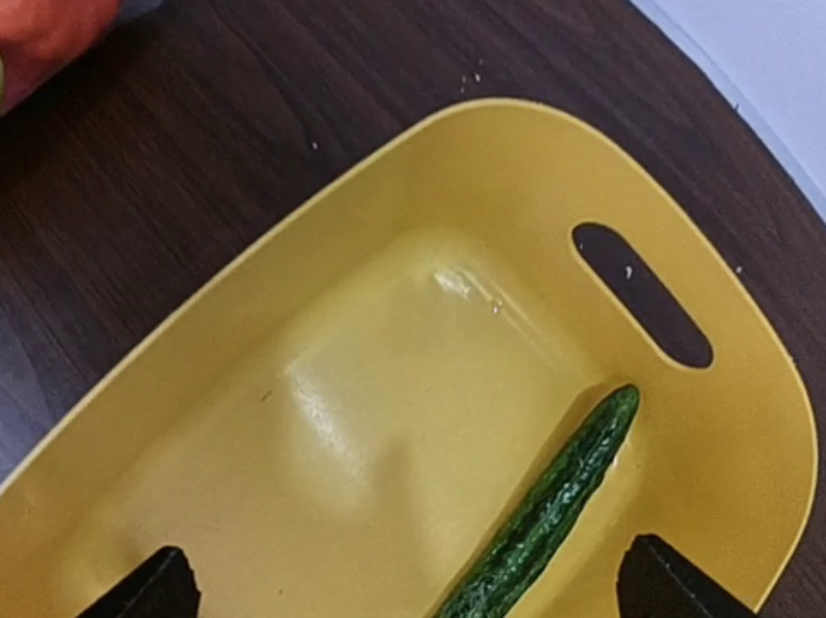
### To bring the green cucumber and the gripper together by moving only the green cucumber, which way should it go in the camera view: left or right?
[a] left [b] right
a

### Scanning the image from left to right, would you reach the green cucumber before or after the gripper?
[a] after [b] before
a

